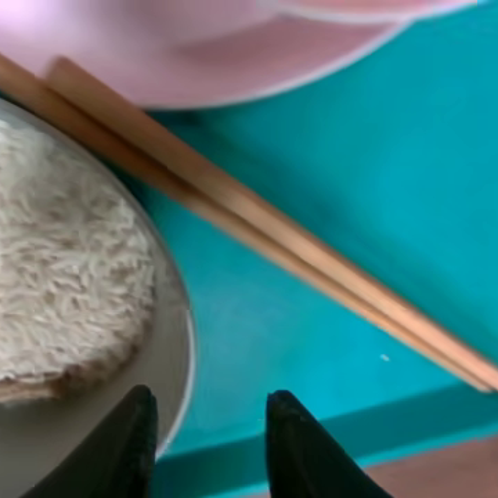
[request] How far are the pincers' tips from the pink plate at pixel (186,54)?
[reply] Approximately 8.5 cm.
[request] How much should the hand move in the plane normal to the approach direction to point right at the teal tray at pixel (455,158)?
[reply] 7.6 cm to the right, 3.7 cm up.
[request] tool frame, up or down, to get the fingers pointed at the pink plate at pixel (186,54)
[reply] Up.
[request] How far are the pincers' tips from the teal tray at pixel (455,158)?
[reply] Approximately 10.8 cm.
